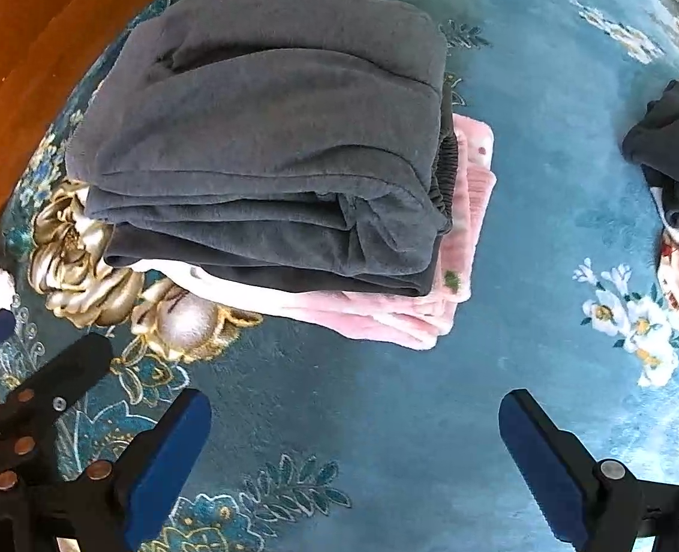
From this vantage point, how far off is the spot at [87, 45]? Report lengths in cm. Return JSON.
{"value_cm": 37}

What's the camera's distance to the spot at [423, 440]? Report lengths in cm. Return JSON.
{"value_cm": 28}

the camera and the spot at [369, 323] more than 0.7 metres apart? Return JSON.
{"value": false}

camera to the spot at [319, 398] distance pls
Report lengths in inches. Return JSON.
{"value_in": 11}

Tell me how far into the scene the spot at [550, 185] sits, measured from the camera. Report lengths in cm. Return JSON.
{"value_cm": 34}

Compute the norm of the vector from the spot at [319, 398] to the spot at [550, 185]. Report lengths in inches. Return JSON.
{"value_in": 12}

